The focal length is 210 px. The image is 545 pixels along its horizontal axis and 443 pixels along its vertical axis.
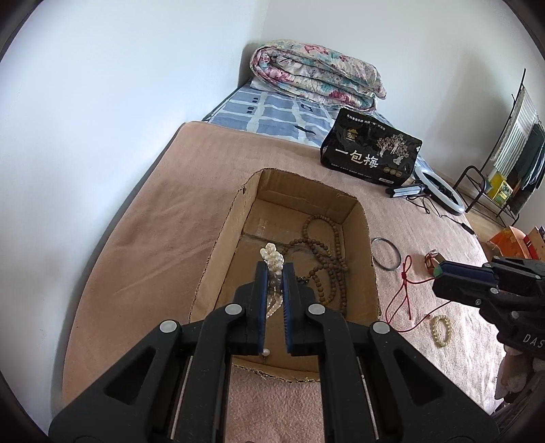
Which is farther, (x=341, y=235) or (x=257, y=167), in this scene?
(x=257, y=167)

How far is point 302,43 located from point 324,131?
1.950ft

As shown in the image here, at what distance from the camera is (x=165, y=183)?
1.066 ft

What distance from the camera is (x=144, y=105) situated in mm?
271

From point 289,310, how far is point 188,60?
519mm

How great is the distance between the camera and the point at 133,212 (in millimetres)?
266

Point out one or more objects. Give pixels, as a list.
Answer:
- long brown wooden-bead necklace [324, 259]
- small cream bead bracelet [442, 330]

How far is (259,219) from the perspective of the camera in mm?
310

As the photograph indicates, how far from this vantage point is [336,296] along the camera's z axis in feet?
0.824

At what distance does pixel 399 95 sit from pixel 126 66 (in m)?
1.774

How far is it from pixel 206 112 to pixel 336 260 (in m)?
0.594

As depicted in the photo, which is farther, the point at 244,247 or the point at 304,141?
the point at 304,141

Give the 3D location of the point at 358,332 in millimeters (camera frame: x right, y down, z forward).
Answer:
(33, 46, 68)

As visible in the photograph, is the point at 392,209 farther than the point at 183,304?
Yes

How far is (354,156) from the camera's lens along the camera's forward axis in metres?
0.443

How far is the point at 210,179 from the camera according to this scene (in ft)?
1.182

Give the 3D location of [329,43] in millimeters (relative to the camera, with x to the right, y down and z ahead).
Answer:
(388, -1191, 1066)

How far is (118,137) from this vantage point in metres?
0.232
